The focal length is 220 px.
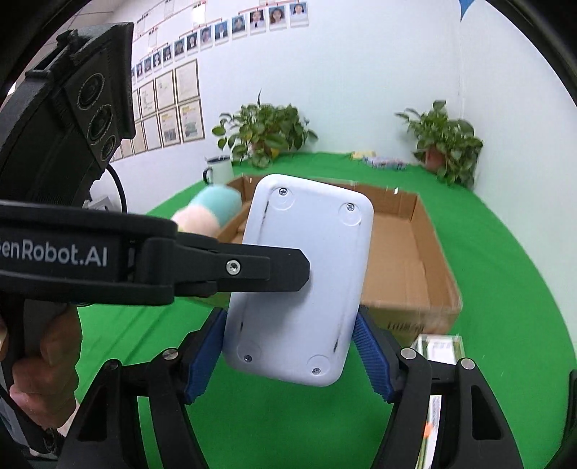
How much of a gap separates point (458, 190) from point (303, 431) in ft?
3.22

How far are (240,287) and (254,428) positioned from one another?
0.19 m

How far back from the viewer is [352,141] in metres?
1.08

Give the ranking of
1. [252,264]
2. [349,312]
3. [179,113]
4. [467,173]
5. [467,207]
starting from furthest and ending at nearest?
[179,113] → [467,173] → [467,207] → [349,312] → [252,264]

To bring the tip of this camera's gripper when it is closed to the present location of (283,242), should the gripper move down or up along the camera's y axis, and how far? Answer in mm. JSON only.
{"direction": "up", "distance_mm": 40}

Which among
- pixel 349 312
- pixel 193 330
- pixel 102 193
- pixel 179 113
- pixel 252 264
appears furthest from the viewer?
pixel 102 193

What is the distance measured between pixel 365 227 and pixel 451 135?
38.99 inches

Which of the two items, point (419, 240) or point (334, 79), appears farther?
point (334, 79)

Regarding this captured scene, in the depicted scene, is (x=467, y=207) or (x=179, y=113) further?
(x=179, y=113)

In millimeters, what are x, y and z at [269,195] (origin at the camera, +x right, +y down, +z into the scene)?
(-10, -28, 109)

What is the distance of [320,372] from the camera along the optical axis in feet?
0.34

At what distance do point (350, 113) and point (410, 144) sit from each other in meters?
0.37

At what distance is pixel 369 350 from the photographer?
8.3 cm

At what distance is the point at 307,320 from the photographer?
0.10 meters

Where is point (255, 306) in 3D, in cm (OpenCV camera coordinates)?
(-1.6, 2.7, 10.5)

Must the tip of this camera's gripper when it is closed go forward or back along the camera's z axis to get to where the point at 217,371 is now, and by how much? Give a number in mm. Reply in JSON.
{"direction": "forward", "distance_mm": 93}

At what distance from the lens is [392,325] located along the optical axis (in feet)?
0.70

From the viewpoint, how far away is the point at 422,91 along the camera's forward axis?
0.77 m

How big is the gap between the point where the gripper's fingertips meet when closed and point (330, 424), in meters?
0.15

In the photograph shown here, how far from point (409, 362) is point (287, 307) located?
0.06 m

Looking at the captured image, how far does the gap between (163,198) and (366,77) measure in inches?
76.32

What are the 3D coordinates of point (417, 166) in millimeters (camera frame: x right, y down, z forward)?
(669, -443, 961)

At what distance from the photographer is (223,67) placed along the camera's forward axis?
101.3cm

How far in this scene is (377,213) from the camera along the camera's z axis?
0.48m

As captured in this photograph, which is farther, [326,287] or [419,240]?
[419,240]

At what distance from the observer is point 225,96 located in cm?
113.2

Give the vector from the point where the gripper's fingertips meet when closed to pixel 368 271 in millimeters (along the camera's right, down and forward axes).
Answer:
(124, -5, 205)
